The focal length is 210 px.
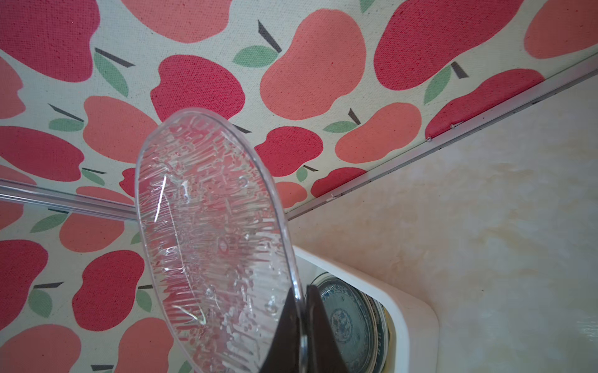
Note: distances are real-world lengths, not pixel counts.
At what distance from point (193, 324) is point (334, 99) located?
36.7cm

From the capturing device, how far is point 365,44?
1.015ft

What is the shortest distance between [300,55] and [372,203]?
1.093 feet

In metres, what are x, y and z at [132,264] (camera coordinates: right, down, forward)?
(-0.510, 0.237, 0.637)

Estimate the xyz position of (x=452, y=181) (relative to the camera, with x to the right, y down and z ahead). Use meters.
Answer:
(0.282, 0.001, 0.386)

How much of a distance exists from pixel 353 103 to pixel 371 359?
0.418 m

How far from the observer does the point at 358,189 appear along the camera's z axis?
0.536 metres

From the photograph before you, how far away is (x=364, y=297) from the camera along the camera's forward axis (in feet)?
1.245

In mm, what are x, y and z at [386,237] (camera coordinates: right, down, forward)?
(185, 110, 442)

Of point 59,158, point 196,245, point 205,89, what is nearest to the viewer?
point 196,245

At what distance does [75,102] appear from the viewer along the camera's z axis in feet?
1.285

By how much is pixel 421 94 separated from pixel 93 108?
0.617 m

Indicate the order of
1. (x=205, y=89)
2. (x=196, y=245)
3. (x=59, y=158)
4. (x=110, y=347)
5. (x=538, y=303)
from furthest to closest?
(x=110, y=347)
(x=59, y=158)
(x=205, y=89)
(x=538, y=303)
(x=196, y=245)

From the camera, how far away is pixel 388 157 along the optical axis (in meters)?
0.519

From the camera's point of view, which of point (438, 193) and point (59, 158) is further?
point (59, 158)

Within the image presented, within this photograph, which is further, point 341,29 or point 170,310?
point 341,29

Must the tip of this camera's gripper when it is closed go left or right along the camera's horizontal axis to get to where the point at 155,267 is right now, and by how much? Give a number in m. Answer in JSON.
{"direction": "left", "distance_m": 0.121}

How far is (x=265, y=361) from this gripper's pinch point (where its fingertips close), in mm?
38

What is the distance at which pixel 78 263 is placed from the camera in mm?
561

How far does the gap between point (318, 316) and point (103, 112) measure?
21.35 inches

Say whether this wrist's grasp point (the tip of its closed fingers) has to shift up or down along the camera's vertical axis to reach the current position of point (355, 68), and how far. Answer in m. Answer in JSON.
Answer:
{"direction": "up", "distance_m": 0.223}

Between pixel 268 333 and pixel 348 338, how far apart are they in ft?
1.154

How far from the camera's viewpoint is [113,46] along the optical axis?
0.316 m

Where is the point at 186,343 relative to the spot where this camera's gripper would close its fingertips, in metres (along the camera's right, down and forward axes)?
(-0.086, 0.063, 0.062)

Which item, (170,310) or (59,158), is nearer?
(170,310)

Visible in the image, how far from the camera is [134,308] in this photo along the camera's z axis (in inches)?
23.77

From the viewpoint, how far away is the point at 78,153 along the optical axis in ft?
1.594
